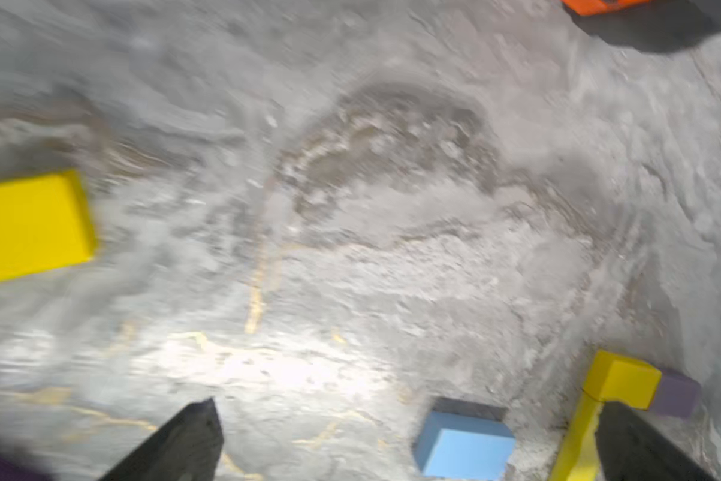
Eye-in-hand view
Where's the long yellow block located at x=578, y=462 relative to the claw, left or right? Right
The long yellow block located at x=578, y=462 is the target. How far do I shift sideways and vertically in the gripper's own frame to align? 120 millimetres right, then 192 millimetres down
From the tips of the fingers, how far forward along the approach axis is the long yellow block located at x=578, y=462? 111 millimetres
